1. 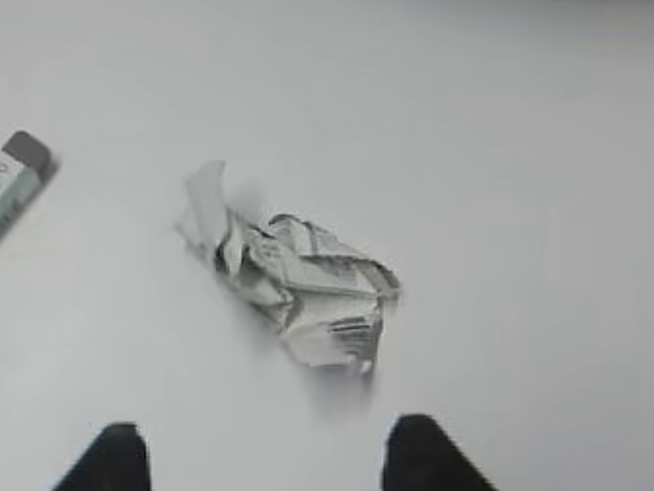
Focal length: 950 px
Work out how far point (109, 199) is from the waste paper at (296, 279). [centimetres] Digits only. 7.0
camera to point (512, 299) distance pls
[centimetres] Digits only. 31.2
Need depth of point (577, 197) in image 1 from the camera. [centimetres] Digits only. 32.7
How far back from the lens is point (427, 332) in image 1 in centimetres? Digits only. 30.6
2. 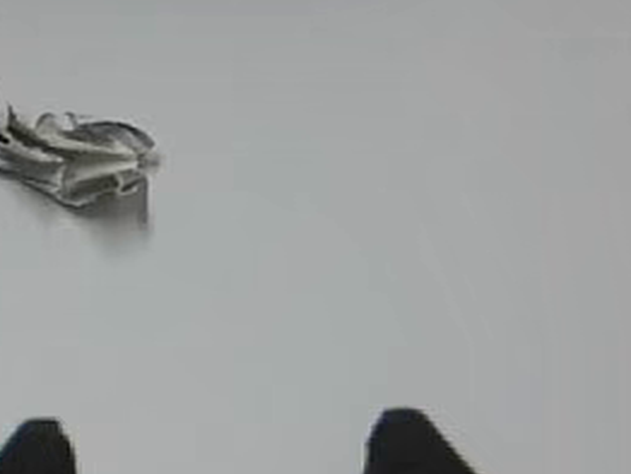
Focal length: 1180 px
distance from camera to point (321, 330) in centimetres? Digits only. 39.5
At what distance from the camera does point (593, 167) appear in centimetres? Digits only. 44.8
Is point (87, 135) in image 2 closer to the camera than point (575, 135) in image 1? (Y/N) N
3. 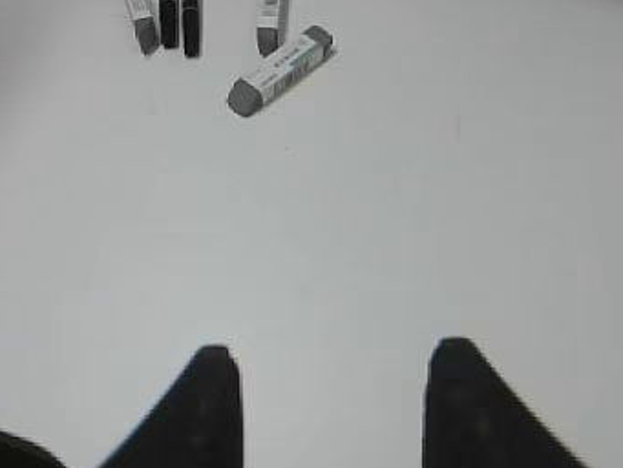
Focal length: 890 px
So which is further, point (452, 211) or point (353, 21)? point (353, 21)
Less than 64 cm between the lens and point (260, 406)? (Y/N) Y
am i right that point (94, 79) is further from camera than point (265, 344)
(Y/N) Y
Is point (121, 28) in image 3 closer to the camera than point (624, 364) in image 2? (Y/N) N
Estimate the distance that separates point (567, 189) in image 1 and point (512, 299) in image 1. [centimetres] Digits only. 4.4
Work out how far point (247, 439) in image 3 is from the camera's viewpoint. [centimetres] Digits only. 34.2
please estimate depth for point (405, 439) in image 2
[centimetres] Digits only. 11.3
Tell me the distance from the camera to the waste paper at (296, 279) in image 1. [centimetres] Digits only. 30.2
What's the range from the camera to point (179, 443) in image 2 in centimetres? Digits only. 36.6
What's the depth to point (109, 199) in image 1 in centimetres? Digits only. 31.7
